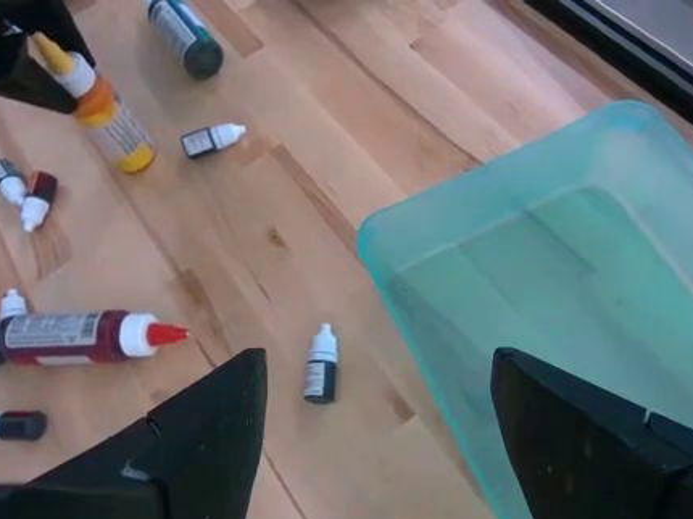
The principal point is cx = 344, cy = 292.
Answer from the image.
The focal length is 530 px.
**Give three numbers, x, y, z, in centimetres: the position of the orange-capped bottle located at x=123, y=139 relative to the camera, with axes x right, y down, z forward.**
-16.2, -11.1, 38.5

